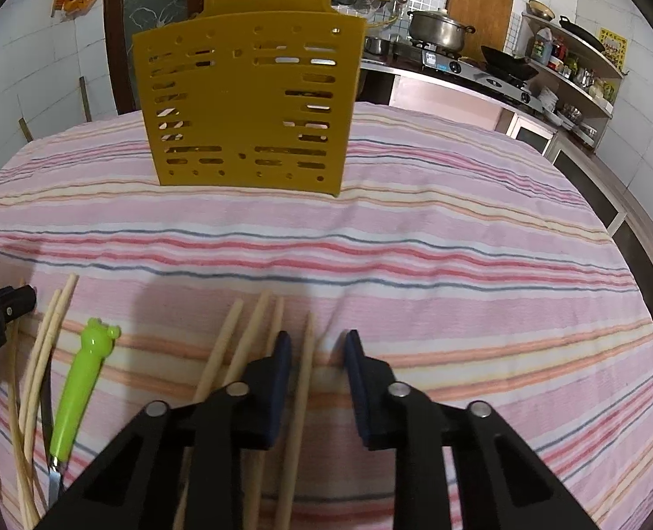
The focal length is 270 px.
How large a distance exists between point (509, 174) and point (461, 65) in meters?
0.887

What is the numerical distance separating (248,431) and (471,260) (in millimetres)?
165

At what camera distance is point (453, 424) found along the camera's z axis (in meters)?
0.066

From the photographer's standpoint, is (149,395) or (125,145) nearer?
(149,395)

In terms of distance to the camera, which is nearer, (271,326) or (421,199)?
(271,326)

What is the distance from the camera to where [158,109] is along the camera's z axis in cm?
14.2

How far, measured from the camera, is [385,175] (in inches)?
8.62

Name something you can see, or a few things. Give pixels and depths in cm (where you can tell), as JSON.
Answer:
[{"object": "green frog-handled utensil", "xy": [82, 380]}, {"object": "pot", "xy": [438, 31]}, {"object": "pink striped cloth", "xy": [449, 264], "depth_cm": 16.1}, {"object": "yellow slotted utensil holder", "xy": [249, 104], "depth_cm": 14.7}]

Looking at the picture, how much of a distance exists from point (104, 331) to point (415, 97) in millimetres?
1085

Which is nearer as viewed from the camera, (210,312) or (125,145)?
(210,312)

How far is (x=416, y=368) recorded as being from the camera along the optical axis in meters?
0.118

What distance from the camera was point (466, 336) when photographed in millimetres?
131

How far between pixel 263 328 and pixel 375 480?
0.280 feet

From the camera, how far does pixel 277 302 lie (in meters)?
0.133

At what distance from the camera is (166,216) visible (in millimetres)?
164

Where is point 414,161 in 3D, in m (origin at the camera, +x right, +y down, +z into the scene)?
(0.085, -0.099, 0.240)

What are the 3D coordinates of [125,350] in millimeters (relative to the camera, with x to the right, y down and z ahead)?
(-100, 43, 105)

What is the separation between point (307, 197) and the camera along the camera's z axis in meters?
0.190
